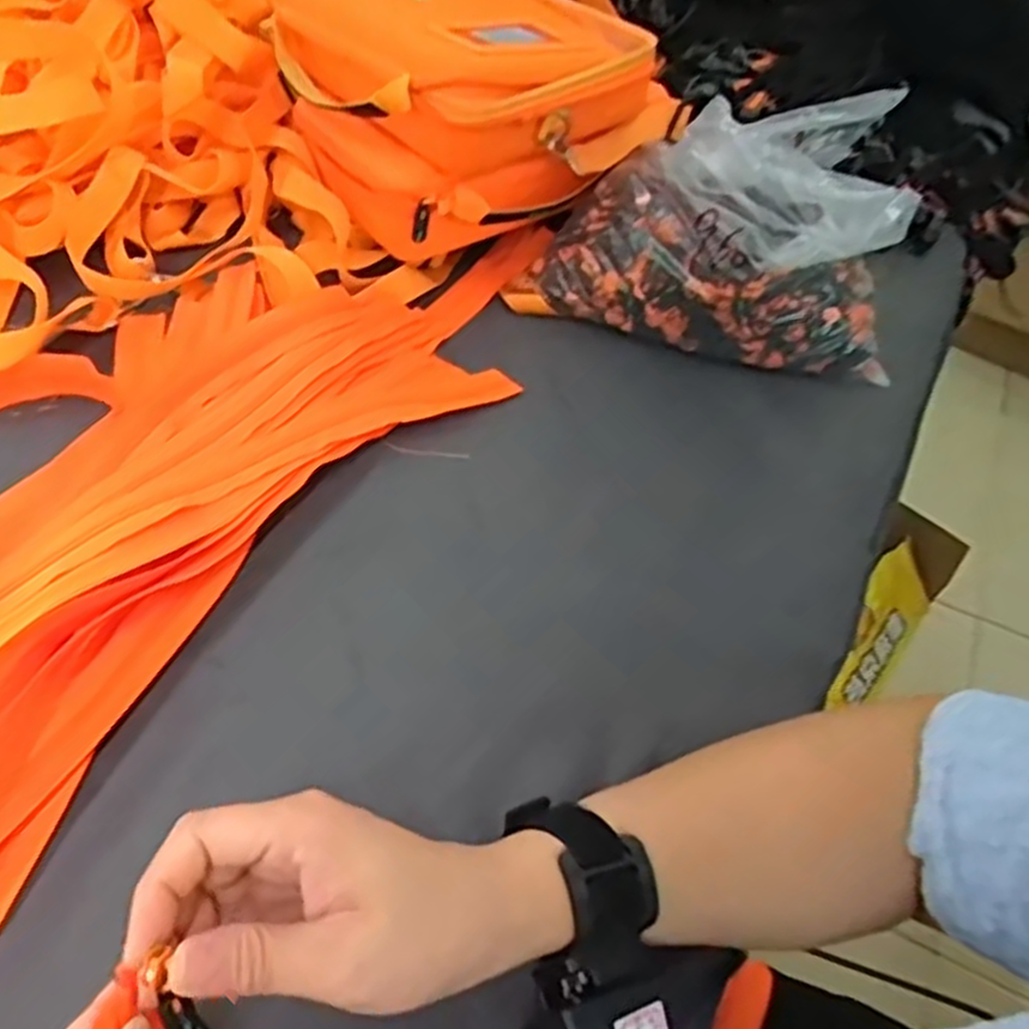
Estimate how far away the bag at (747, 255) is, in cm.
57.2
